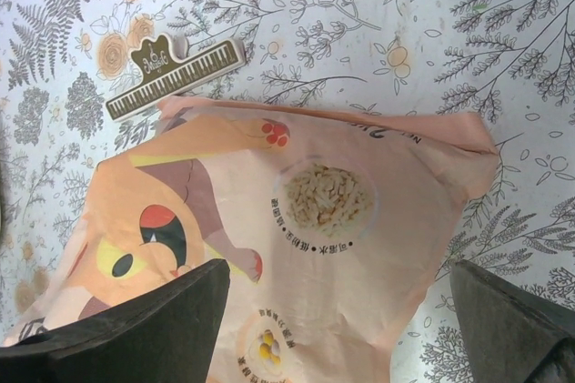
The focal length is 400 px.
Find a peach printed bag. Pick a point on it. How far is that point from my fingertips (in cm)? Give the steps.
Where the fingertips would meet: pixel (339, 268), depth ≈ 14.9 cm
Peach printed bag: pixel (319, 196), depth ≈ 18.3 cm
Ahead = object depth − fingertip depth = 18.3 − 14.9 = 3.4 cm
Right of the fingertips ≈ -0.9 cm
Down from the fingertips ≈ -2.9 cm
Total distance = √(ahead² + right² + down²) = √(3.4² + (-0.9)² + (-2.9)²) = 4.6 cm
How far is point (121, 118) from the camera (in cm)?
34.3
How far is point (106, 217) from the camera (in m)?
0.19
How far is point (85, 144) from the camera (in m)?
0.37
